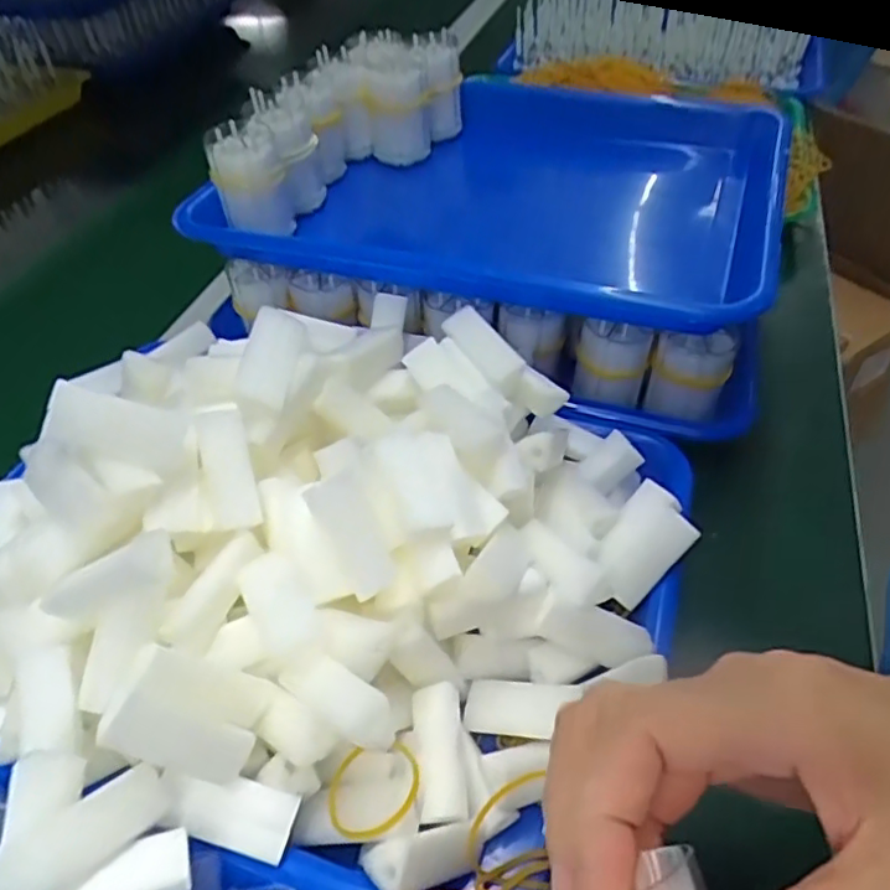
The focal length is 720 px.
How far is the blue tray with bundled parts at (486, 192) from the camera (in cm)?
46.8
